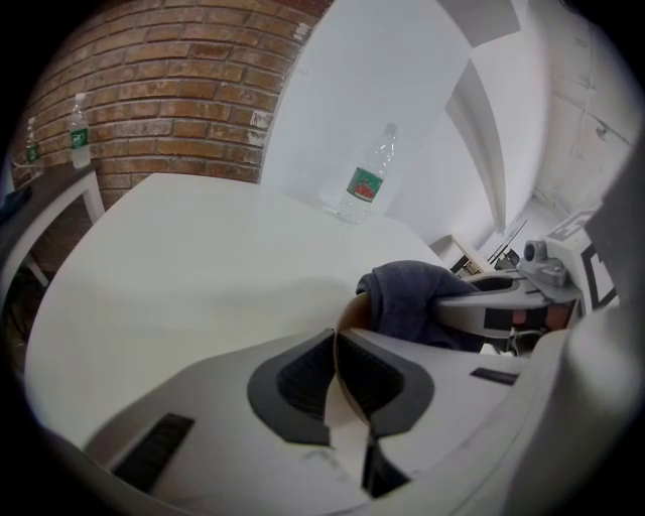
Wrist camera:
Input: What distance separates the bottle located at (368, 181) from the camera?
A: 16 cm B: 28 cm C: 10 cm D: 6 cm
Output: B
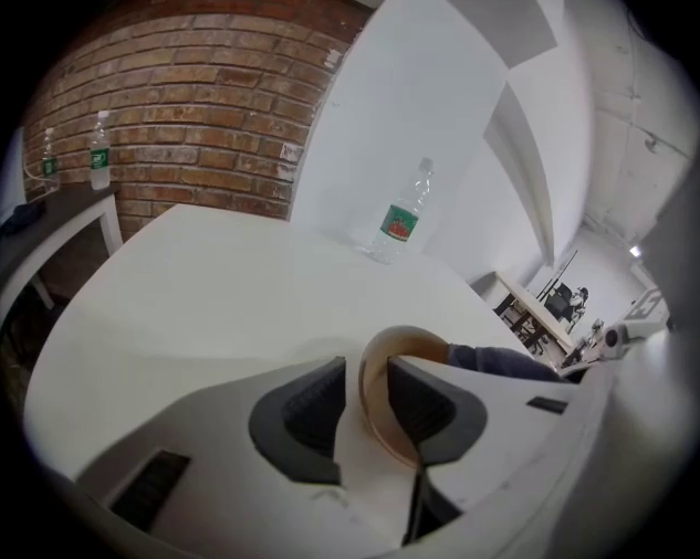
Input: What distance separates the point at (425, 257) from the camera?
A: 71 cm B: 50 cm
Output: B
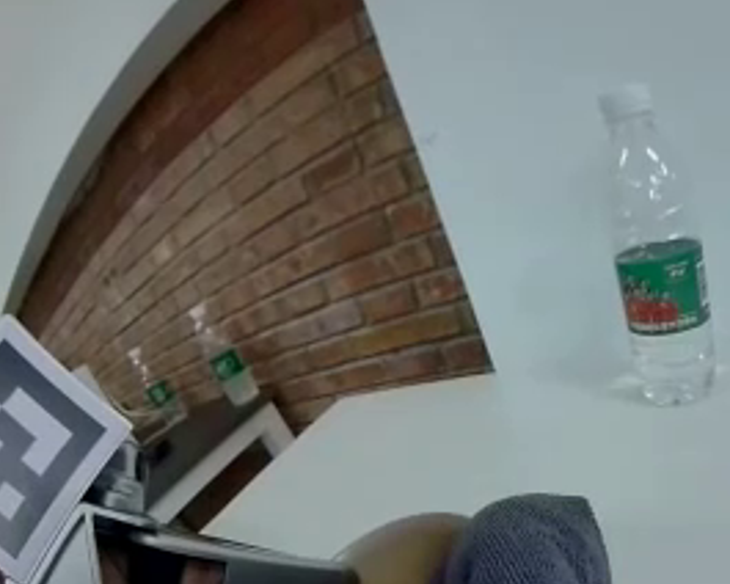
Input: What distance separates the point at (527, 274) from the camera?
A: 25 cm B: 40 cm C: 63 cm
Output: B
